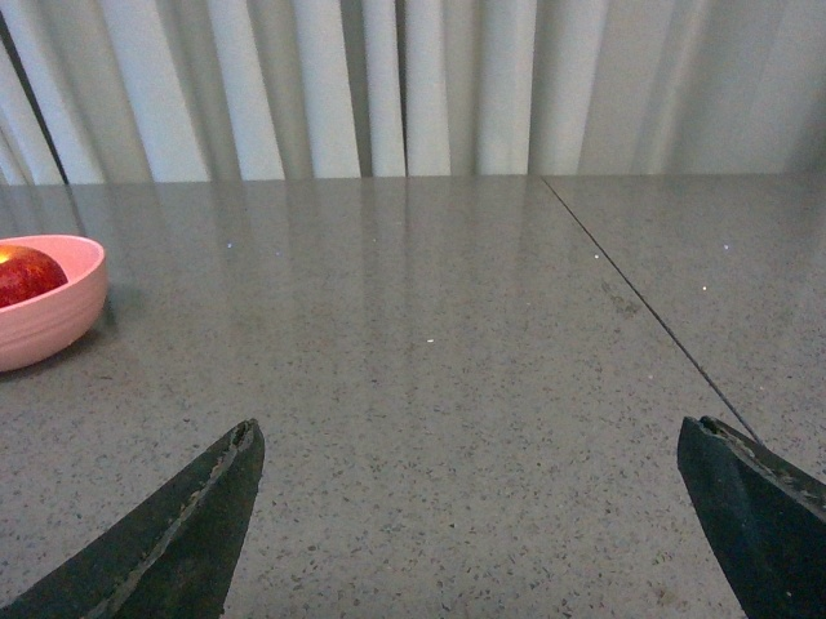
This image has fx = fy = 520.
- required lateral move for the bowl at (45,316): left
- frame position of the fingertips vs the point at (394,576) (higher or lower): higher
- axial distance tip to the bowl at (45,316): 192 millimetres
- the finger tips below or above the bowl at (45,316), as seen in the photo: below
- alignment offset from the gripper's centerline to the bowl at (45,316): left by 233 millimetres, then down by 86 millimetres
